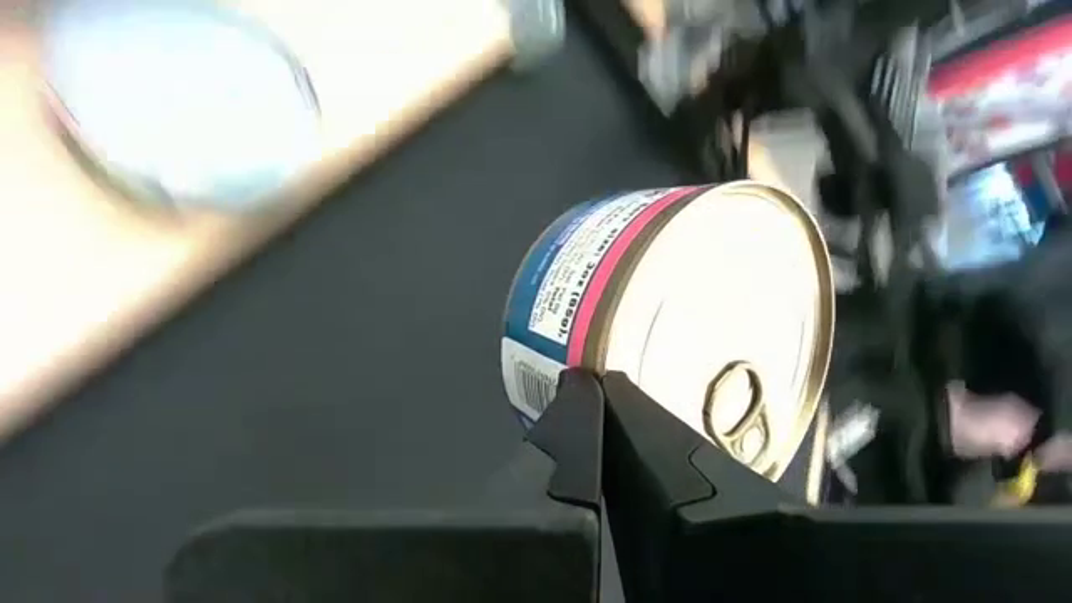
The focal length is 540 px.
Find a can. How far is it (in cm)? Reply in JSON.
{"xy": [672, 290], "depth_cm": 12.1}
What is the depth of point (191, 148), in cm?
18.7
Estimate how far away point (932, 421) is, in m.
0.263
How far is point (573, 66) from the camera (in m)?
0.478
